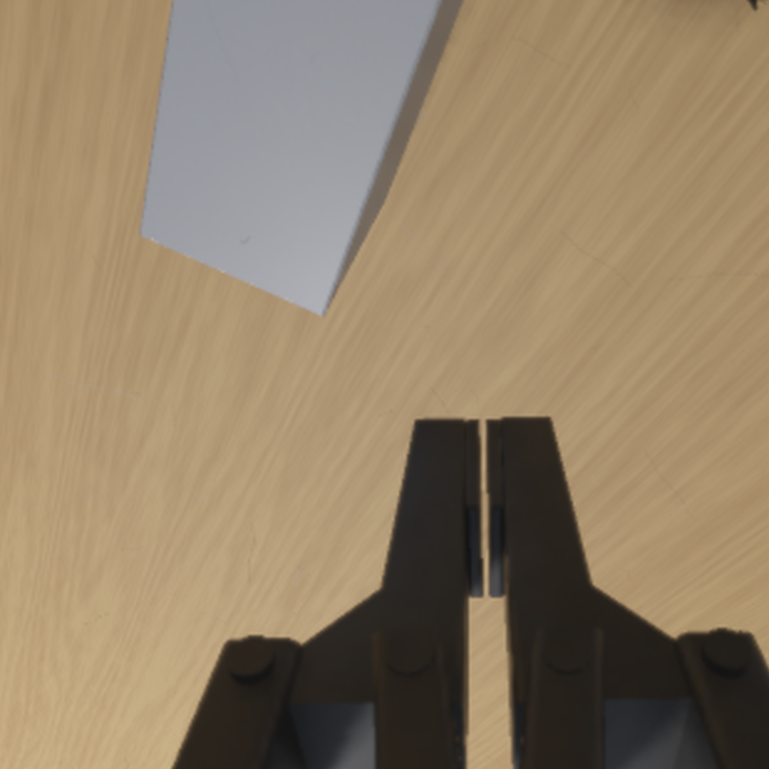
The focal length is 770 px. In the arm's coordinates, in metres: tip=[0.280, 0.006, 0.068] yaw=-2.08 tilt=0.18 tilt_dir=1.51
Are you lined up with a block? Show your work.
Block: at (293, 97)
Going straight down, the gripper lands at: (530, 240)
Gap right in the image ≈ -0.029 m
Gap up in the image ≈ 0.043 m
Image right, in the arm's axes = (cos(yaw), sin(yaw)) = (cos(-2.08), sin(-2.08)) = (-0.487, -0.873)
Image up, in the arm's axes = (-sin(yaw), cos(yaw)) = (0.873, -0.487)
Move = gap right × image right + gap up × image up = -0.029 × (-0.487, -0.873) + 0.043 × (0.873, -0.487) = (0.052, 0.004) m
Target = tip + move = (0.280, 0.006) + (0.052, 0.004) = (0.332, 0.010) m
Distance to move = √(0.052² + 0.004²) = 0.052 m
Lined up (within 0.02 m)? 0.052 ≥ 0.02, so no
